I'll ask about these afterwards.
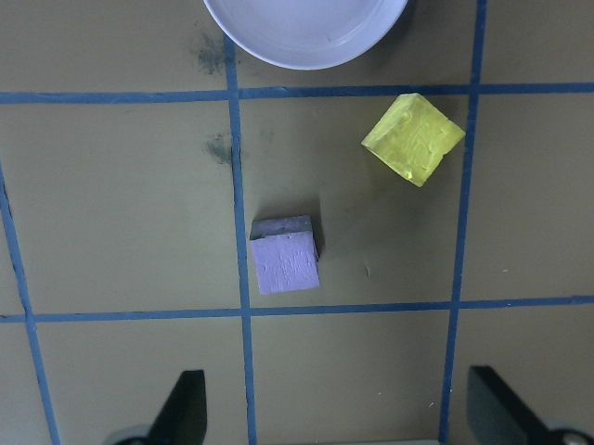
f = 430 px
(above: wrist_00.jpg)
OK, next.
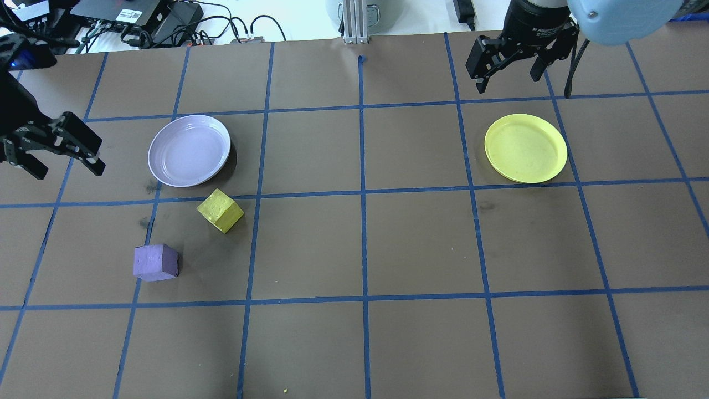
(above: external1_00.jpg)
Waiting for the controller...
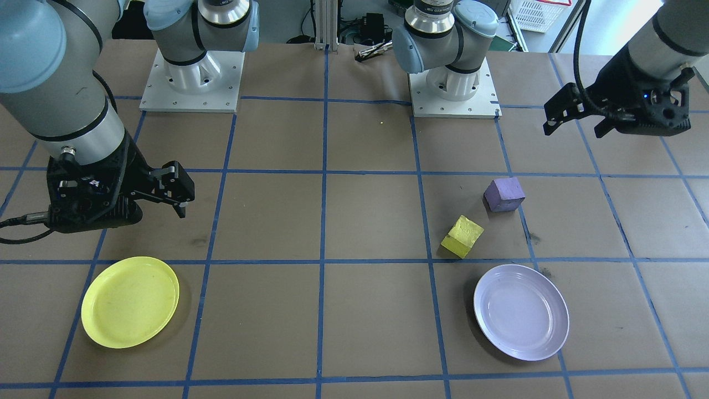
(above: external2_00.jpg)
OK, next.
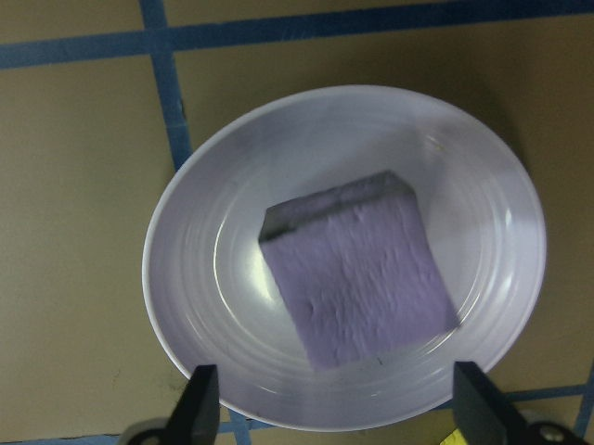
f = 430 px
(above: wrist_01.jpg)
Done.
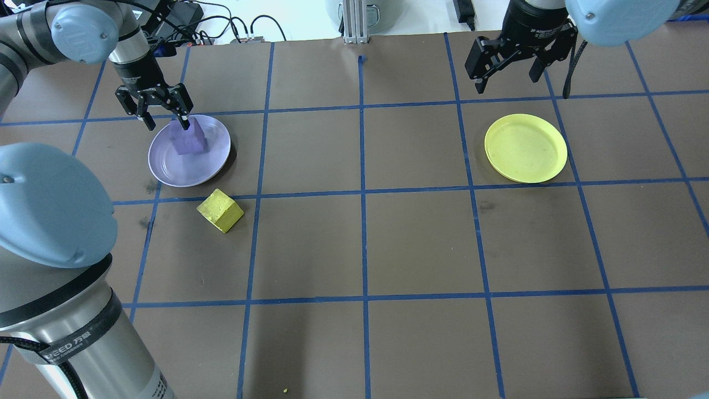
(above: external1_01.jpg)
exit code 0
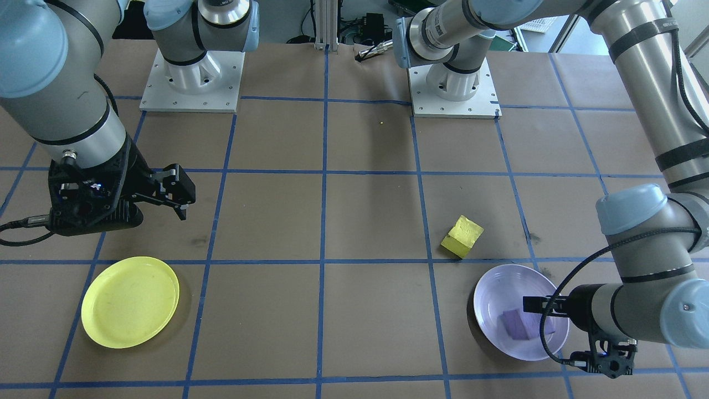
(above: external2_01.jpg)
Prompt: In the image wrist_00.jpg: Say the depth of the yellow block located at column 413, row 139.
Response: 381 millimetres

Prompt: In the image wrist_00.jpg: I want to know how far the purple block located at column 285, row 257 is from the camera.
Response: 406 millimetres

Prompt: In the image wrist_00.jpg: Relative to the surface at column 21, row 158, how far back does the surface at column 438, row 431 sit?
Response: 114 millimetres

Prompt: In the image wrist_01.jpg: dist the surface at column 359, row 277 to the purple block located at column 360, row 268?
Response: 4 millimetres

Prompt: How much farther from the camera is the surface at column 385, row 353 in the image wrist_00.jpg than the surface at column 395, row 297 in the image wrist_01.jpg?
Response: 330 millimetres

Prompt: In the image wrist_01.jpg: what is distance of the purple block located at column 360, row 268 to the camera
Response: 170 millimetres

